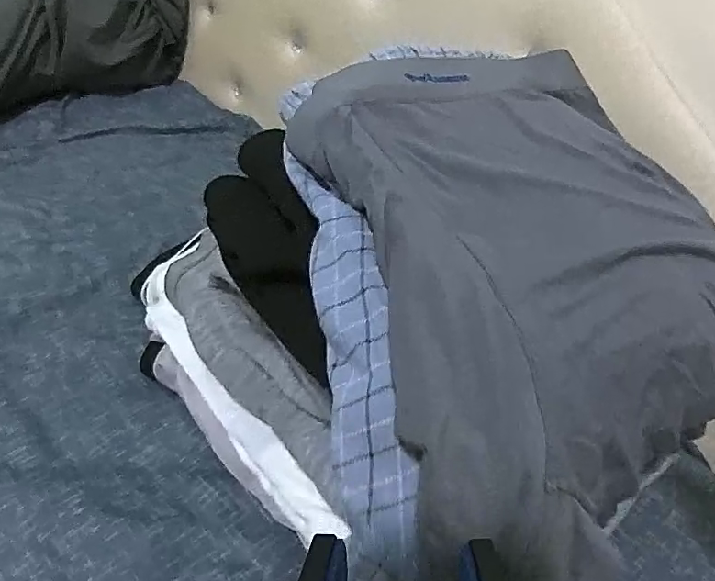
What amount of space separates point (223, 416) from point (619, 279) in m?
0.243

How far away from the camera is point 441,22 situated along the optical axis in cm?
51.4

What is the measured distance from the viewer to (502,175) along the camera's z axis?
8.71 inches

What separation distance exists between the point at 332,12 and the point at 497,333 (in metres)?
0.546

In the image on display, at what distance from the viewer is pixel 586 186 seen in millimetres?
230

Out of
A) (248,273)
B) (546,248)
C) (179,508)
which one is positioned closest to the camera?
(546,248)

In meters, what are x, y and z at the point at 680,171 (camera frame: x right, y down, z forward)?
(0.257, -0.109, 0.407)

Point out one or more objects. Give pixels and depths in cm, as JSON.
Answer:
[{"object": "grey garment", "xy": [537, 291], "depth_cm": 18.1}, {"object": "cream tufted headboard", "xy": [491, 16], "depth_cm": 47.8}]

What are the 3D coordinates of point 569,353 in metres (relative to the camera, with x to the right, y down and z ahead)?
(0.066, 0.018, 0.168)

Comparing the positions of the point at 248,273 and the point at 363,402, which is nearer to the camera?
the point at 363,402

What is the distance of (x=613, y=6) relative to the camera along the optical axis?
15.92 inches

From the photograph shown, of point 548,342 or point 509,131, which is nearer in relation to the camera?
point 548,342

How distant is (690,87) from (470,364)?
0.383 metres

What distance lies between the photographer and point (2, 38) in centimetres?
60.7

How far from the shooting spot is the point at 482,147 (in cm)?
23.4

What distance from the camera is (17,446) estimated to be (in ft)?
1.141

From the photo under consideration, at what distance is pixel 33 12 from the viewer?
61.8 cm

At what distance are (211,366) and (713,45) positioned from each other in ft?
1.469
